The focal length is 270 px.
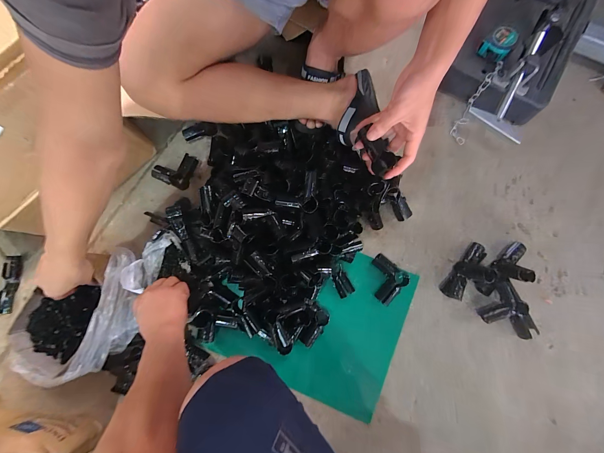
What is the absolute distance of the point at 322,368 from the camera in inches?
22.95

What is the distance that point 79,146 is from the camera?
31.7 centimetres

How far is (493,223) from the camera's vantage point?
601 millimetres

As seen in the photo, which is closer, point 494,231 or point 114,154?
point 114,154

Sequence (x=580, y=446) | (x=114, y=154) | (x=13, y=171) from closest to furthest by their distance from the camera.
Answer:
(x=114, y=154)
(x=13, y=171)
(x=580, y=446)

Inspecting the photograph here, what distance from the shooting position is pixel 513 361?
570 mm

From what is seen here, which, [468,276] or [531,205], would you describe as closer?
[468,276]

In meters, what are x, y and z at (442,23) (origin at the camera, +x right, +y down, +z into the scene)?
(0.192, -0.277, 0.367)

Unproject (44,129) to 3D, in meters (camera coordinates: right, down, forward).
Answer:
(-0.283, -0.106, 0.297)

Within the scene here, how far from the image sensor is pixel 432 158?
0.637 meters

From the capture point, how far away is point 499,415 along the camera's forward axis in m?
0.556

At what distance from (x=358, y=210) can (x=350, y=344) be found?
11.66 inches

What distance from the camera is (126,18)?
26.7 centimetres

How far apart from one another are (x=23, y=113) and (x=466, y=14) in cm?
67.9

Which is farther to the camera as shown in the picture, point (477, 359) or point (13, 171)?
point (477, 359)

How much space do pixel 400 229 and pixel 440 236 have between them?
8.9 centimetres

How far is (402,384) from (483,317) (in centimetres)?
21.8

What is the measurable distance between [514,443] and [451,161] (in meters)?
0.594

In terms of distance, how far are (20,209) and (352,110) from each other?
2.145 feet

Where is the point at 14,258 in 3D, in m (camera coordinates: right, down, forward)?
(-0.664, 0.075, 0.624)

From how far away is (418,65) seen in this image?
0.391 metres

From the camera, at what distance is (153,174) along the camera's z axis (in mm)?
626

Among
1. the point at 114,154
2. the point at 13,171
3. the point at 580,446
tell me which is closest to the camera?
the point at 114,154
